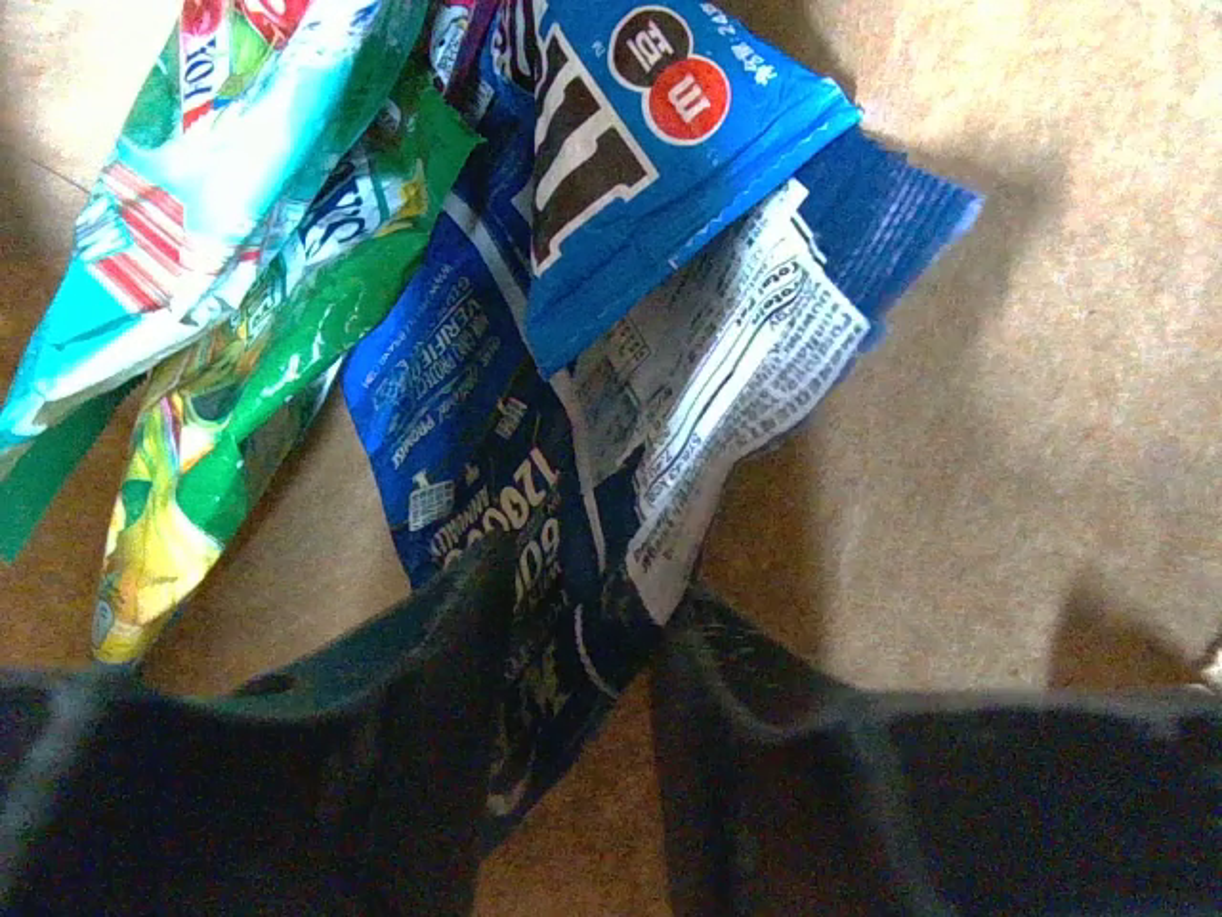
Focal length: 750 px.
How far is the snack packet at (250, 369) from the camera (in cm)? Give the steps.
Physical size ≈ 14.5 cm
Edge pixels: (100, 589), (439, 94)
Apparent size = √((439 − 100)² + (589 − 94)²) = 600 px
Depth = focal length × physical size ÷ apparent size = 750 × 14.5 ÷ 600 = 18.1 cm
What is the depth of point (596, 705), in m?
0.125
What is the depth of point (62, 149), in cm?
23.0
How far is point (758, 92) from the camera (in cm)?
10.7
